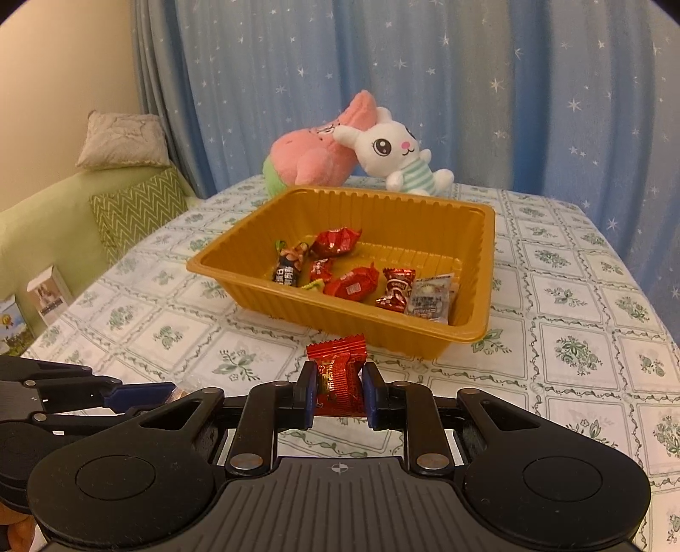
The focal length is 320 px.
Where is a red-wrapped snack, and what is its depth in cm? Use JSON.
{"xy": [334, 242], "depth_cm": 36.1}
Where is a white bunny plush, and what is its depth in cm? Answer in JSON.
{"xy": [388, 152], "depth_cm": 43.9}
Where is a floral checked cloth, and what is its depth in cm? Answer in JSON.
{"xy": [574, 345], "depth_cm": 23.8}
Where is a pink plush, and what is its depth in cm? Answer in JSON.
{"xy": [308, 156], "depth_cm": 44.1}
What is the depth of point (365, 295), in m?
0.30
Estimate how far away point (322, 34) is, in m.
0.65
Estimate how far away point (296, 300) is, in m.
0.25
